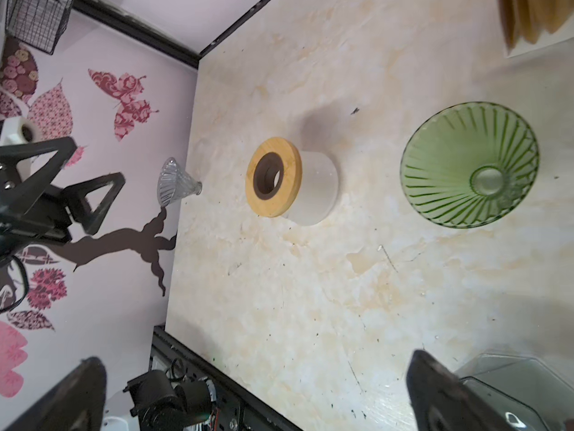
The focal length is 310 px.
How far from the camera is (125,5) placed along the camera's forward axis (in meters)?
0.71

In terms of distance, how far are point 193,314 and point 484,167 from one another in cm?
59.8

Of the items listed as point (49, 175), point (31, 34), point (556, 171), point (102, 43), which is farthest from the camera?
point (102, 43)

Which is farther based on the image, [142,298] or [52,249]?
[142,298]

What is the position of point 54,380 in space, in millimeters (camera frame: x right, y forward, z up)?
(-529, 666, -350)

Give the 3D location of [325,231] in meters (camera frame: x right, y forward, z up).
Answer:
(0.052, 0.448, -0.020)

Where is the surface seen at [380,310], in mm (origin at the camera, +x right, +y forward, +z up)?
(106, 378, -102)

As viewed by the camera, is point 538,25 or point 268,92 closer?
point 538,25

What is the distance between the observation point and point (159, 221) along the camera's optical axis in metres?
0.83

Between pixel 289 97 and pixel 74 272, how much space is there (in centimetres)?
62.3

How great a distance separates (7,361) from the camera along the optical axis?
605 millimetres

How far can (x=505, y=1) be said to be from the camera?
27.6 cm

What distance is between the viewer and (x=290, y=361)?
0.47m

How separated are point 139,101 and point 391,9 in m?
0.66

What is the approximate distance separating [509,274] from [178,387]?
507 mm

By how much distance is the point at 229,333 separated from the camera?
1.904 ft

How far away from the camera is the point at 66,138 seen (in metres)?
0.27

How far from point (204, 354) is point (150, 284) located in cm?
29.3

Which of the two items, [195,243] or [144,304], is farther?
[144,304]

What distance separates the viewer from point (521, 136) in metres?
0.24

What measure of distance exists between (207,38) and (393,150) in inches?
26.66

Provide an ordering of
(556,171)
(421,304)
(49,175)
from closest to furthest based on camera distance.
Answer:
(49,175) < (556,171) < (421,304)

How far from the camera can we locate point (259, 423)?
491 mm
